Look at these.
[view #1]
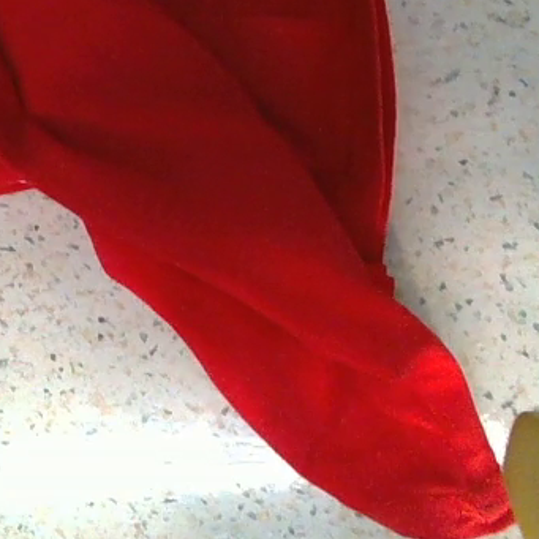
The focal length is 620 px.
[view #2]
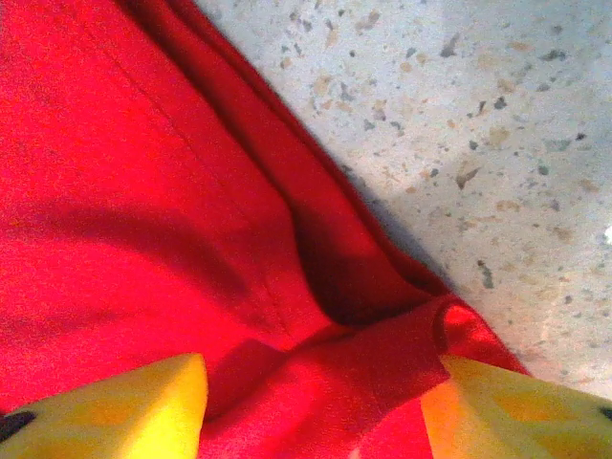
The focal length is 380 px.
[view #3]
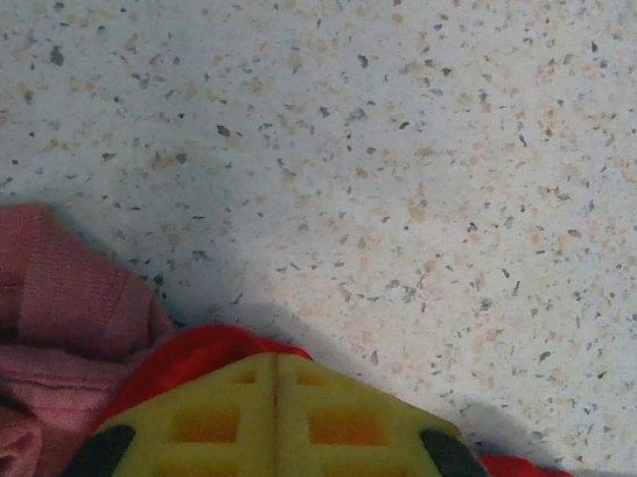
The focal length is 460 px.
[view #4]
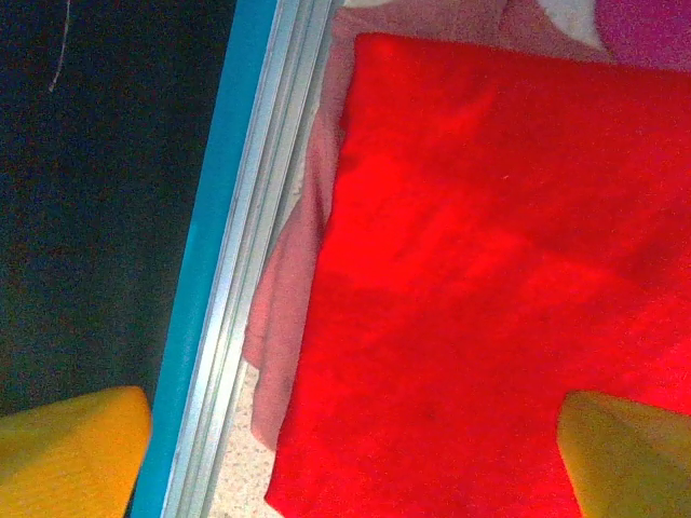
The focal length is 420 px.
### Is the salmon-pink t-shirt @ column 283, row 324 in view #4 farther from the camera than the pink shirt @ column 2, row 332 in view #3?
yep

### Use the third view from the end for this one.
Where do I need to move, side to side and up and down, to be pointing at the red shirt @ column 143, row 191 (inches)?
left 2; up 1

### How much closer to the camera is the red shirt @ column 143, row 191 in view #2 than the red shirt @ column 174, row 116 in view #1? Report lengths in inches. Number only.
2

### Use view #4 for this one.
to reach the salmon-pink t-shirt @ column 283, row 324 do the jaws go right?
nope

